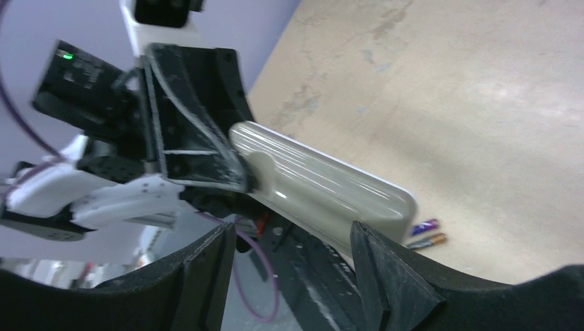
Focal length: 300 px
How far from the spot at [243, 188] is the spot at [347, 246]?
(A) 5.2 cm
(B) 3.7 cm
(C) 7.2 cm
(C)
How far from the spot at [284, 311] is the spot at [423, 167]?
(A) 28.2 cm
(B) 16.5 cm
(A)
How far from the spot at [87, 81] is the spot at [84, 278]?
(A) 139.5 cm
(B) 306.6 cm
(A)
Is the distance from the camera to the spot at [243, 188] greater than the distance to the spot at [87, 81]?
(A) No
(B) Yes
(A)
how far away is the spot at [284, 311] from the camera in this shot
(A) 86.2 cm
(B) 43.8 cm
(B)
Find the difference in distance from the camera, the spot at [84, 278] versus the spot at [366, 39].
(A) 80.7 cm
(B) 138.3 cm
(A)
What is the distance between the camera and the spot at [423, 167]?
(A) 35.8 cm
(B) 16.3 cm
(A)
